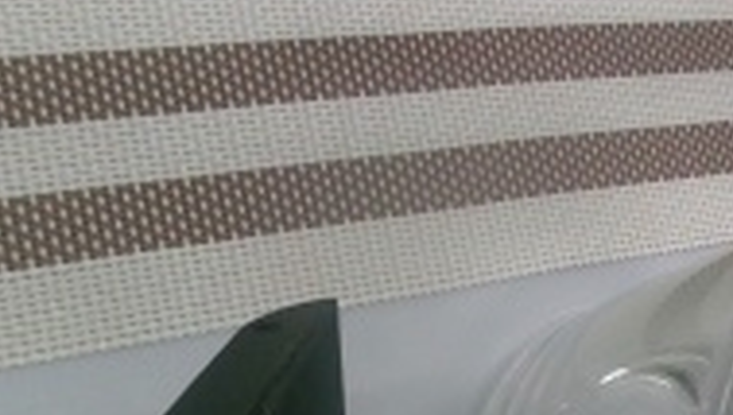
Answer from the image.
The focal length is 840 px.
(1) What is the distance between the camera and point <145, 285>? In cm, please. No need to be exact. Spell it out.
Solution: fourteen centimetres
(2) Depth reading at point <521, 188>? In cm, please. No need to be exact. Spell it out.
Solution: sixteen centimetres
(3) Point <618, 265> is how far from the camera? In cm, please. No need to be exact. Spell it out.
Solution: sixteen centimetres
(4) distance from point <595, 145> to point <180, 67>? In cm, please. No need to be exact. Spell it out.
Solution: eight centimetres
